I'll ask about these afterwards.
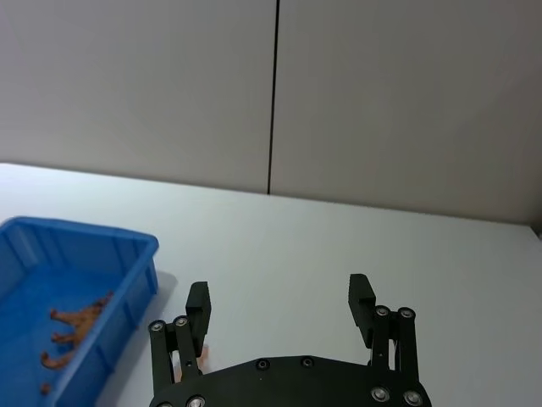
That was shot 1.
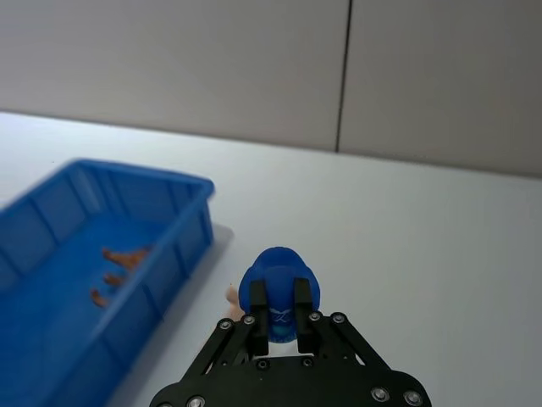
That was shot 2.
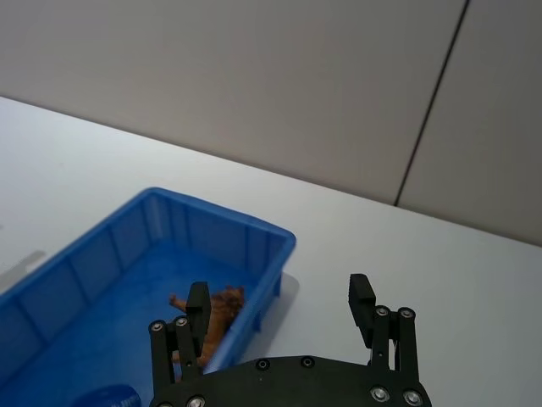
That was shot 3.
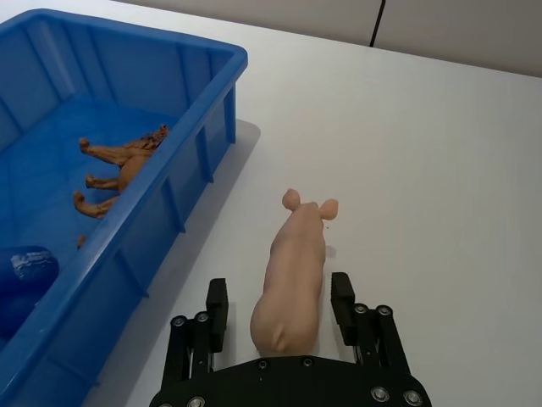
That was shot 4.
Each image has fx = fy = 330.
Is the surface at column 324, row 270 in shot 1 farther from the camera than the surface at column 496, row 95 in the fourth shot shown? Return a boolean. true
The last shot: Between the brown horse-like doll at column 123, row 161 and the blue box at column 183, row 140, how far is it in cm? 7.1 cm
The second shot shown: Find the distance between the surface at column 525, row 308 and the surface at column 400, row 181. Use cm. 19.9 cm
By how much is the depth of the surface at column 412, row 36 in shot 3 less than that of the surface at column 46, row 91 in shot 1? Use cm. 12.5 cm
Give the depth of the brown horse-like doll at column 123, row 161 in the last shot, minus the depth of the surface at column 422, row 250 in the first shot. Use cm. -25.1 cm
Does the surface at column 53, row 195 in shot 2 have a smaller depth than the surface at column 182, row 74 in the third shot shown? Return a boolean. true
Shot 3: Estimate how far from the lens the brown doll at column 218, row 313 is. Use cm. 29.4 cm
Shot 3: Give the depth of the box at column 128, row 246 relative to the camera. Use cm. 34.9 cm
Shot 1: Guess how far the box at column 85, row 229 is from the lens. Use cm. 36.2 cm
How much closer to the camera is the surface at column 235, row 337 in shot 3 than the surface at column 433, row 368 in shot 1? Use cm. 9.8 cm
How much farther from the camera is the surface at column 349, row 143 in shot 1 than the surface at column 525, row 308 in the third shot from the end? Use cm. 20.3 cm
